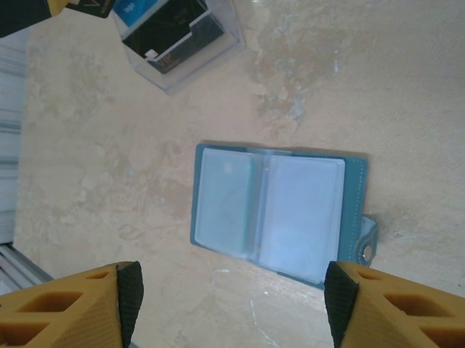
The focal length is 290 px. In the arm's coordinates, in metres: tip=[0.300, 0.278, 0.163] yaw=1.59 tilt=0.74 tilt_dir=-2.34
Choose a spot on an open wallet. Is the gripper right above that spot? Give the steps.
Open wallet: pixel (280, 217)
Going straight down, the gripper lands at: (336, 223)
Gap right in the picture ≈ -0.046 m
Gap up in the picture ≈ 0.001 m
Picture right, in the arm's axes = (cos(yaw), sin(yaw)) = (cos(1.59), sin(1.59)) = (-0.019, 1.000)
Picture up, in the arm's axes = (-sin(yaw), cos(yaw)) = (-1.000, -0.019)
Move = gap right × picture right + gap up × picture up = -0.046 × (-0.019, 1.000) + 0.001 × (-1.000, -0.019) = (0.000, -0.046) m
Goal = tip + move = (0.300, 0.278) + (0.000, -0.046) = (0.300, 0.232) m
Length of the move = √(0.000² + (-0.046)²) = 0.046 m
Lined up (within 0.02 m)? 0.046 ≥ 0.02, so no
